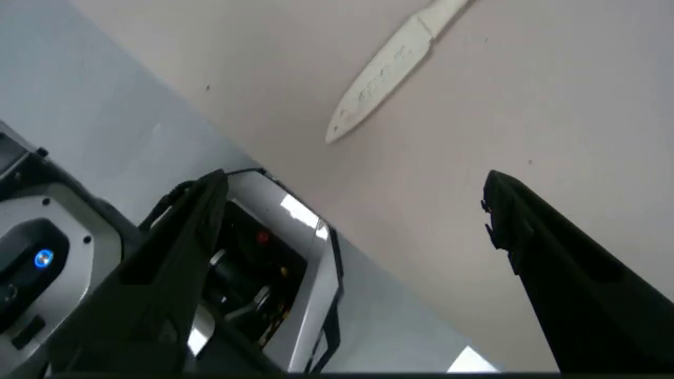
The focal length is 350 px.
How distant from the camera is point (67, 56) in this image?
1.132 metres

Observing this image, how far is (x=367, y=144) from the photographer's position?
230mm

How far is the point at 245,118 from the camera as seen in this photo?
0.808 feet

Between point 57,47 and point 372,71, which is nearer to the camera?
point 372,71

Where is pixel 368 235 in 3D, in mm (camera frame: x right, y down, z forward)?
(21, 30, 227)

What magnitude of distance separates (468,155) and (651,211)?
0.107 meters

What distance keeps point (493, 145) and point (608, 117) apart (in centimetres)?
6.8

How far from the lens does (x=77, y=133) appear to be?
3.703 feet

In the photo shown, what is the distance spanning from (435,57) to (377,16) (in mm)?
49

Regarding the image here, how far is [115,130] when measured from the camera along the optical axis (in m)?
1.103

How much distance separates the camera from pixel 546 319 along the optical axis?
0.088 m

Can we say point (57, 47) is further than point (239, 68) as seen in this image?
Yes

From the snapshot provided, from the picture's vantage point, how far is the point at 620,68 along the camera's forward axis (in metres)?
0.207

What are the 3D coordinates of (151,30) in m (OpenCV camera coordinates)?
(-0.142, -0.123, 0.265)

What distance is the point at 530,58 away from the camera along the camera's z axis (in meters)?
0.215

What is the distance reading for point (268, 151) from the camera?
24.2 centimetres

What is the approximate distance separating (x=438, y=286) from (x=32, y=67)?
1.499 metres

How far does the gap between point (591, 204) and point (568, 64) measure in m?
0.087

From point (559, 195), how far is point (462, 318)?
0.096m

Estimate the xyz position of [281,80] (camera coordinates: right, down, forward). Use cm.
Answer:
(-3.8, -7.7, 24.3)

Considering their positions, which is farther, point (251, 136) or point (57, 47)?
point (57, 47)
